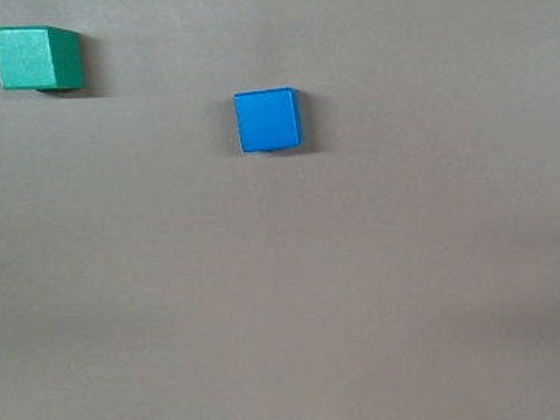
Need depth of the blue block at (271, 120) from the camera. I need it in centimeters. About 49.6 cm.
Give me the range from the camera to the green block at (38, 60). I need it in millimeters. About 479 mm.
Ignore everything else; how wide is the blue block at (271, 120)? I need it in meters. About 0.056 m.
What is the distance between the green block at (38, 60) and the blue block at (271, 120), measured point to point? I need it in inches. About 7.9 in.
